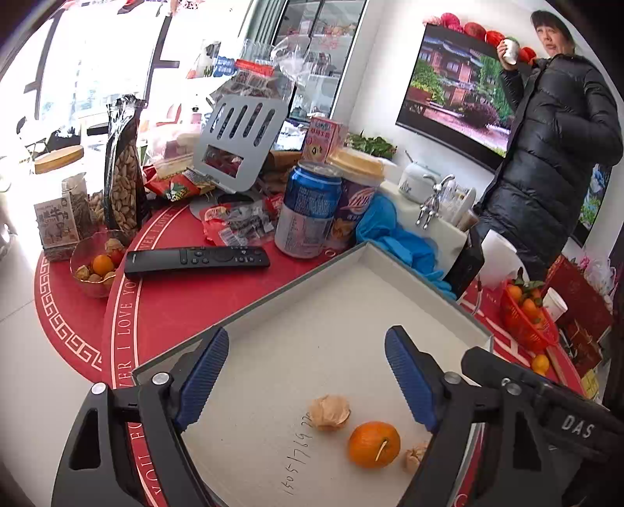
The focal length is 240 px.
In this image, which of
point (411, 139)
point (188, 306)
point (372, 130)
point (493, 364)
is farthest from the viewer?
point (372, 130)

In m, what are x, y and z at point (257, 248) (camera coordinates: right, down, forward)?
(-0.055, -0.020, 0.269)

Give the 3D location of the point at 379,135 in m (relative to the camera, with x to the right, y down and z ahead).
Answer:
(0.606, -1.078, 1.695)

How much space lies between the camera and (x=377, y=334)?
0.223 metres

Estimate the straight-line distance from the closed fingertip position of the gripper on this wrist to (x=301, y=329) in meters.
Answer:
0.078

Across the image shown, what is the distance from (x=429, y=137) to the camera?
1.419 meters

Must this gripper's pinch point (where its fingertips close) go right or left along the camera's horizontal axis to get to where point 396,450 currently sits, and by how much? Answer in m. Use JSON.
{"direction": "right", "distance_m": 0.056}

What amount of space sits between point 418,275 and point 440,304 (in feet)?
0.146

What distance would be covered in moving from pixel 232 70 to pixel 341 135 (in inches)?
8.19

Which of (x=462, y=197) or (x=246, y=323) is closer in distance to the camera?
(x=246, y=323)

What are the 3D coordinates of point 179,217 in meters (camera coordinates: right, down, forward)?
(-0.181, -0.071, 0.306)

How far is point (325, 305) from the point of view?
0.773 feet

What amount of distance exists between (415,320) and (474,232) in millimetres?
243

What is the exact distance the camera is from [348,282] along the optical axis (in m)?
0.274

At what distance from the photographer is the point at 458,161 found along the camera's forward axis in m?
1.399

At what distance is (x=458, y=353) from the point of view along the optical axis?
0.735 ft

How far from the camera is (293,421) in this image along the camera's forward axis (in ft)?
0.458

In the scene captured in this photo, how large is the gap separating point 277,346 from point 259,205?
202 millimetres

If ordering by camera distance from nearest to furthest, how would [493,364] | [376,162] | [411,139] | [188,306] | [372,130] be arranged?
[493,364] → [188,306] → [376,162] → [411,139] → [372,130]

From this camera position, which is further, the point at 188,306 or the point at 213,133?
the point at 213,133

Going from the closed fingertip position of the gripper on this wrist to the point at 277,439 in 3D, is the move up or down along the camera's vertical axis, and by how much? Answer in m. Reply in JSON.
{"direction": "down", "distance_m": 0.078}

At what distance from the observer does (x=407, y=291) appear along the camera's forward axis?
273 mm

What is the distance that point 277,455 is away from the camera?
11.7 centimetres

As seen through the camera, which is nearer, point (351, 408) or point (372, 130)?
point (351, 408)

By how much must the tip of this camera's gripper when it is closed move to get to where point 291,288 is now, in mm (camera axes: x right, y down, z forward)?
(-12, -16, 71)

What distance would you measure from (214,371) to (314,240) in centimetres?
20.8

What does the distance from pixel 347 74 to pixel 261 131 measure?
182.2 centimetres
